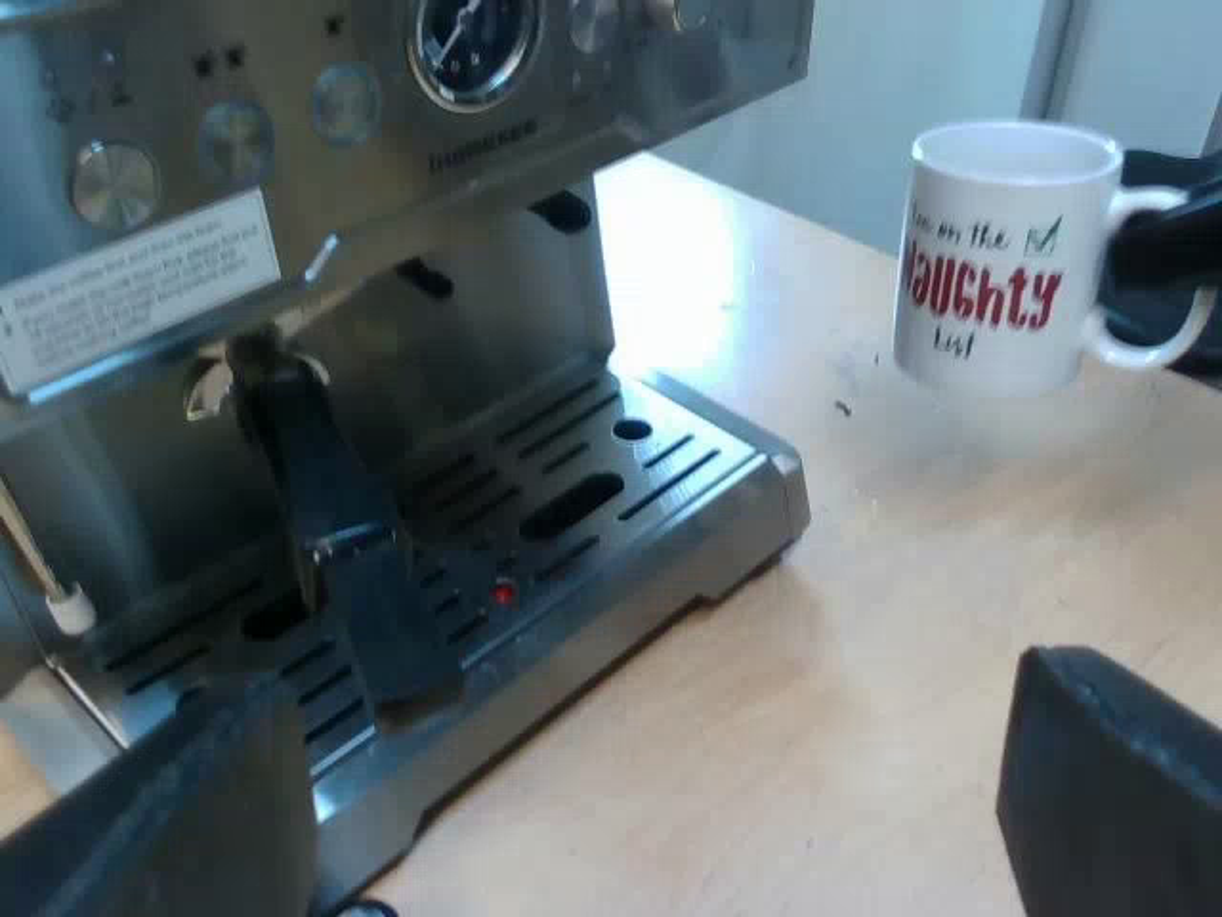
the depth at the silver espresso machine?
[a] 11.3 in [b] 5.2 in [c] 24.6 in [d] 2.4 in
a
